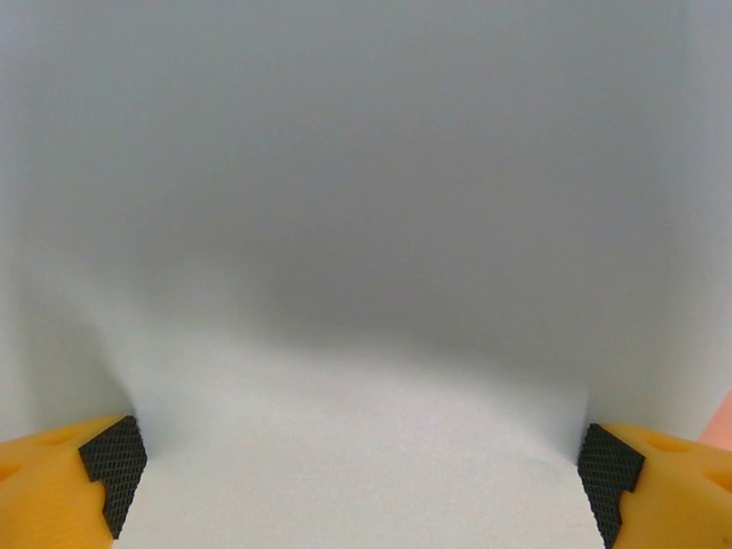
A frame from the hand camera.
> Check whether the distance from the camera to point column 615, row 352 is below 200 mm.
Yep
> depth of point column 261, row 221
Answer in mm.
81 mm
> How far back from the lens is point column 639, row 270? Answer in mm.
83 mm
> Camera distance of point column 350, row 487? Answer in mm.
96 mm
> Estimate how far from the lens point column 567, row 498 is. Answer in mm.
96 mm
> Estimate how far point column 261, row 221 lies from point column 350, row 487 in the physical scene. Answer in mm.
59 mm
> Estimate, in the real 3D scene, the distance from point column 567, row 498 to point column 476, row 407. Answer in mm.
31 mm
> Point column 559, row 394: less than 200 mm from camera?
Yep
